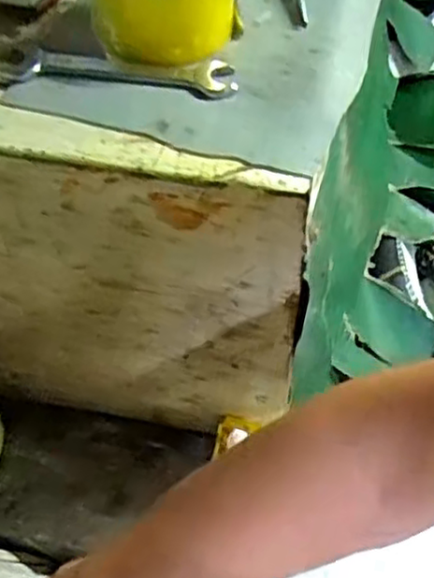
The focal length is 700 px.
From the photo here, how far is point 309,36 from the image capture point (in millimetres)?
480

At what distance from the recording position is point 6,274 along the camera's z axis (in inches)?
20.70

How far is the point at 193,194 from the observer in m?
0.42

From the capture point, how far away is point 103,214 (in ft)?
1.47

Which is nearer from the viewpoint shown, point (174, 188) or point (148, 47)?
point (174, 188)

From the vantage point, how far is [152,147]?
42.2 centimetres

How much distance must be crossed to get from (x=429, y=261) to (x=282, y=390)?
1.085ft

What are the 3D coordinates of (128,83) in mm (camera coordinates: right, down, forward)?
(-57, -132, 454)

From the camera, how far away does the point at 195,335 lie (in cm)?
53.7

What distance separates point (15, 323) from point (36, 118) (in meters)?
0.20

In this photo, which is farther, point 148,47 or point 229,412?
point 229,412

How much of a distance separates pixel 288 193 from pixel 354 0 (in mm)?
215

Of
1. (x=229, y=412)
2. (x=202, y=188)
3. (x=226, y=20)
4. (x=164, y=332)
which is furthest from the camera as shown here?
(x=229, y=412)

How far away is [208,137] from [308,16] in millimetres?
143

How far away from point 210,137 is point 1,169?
13.0 cm

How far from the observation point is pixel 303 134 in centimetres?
42.8

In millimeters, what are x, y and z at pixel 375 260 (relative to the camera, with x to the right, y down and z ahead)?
(171, -31, 747)

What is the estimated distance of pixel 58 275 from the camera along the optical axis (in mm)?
511

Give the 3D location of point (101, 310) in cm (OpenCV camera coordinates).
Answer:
(-8.6, 1.6, 53.5)

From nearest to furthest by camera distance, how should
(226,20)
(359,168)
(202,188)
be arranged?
(202,188) < (226,20) < (359,168)

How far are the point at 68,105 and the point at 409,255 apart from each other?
44.8 cm

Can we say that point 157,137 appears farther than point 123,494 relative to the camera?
No

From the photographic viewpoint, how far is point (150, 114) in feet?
1.44
